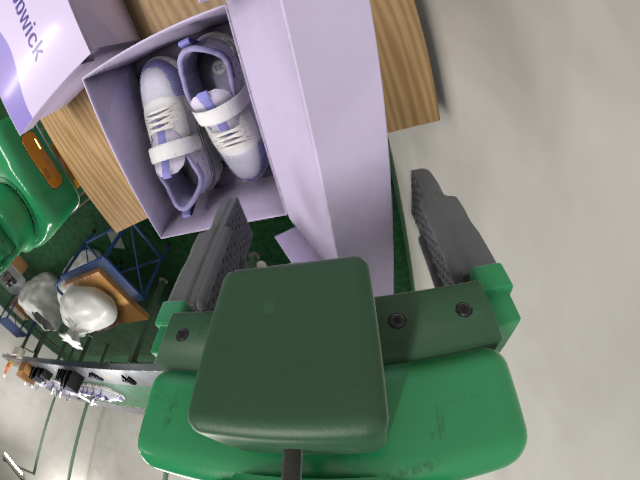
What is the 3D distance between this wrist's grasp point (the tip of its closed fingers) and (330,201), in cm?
4.9

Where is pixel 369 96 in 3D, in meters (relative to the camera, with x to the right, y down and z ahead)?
(0.018, -0.051, 0.091)

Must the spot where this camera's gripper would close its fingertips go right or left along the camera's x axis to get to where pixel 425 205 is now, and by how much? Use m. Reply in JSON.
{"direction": "right", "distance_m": 0.042}

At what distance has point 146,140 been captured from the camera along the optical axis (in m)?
0.344

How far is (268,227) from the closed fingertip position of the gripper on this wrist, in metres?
1.412

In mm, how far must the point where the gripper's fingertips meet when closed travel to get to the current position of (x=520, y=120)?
201

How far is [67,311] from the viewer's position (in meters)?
1.051

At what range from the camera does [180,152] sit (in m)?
0.310

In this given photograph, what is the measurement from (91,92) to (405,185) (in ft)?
3.308

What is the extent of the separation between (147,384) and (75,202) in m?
1.119

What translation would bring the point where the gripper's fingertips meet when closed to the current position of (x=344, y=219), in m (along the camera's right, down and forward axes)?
(0.007, 0.012, -0.041)

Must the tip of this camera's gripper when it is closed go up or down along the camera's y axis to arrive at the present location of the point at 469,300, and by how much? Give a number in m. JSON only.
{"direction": "down", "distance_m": 0.036}

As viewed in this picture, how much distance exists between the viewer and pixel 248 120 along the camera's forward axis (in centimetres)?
31.3

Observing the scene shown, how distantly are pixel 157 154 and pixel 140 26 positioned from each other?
20.5 cm

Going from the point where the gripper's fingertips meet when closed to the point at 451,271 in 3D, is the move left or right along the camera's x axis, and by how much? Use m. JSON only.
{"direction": "right", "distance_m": 0.041}

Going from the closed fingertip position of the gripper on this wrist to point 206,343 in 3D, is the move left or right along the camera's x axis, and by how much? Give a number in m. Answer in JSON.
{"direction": "left", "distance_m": 0.024}

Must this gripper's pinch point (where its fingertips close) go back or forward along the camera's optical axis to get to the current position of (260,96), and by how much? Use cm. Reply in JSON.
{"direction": "forward", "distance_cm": 6.9}

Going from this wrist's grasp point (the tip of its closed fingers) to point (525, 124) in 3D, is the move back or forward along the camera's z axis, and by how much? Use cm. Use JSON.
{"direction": "forward", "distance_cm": 3.4}

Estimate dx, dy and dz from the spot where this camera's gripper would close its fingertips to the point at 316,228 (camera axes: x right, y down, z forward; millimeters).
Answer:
(-7, 10, 96)

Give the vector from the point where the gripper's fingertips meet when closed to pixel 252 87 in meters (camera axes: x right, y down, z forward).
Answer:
(-0.067, -0.123, 0.079)
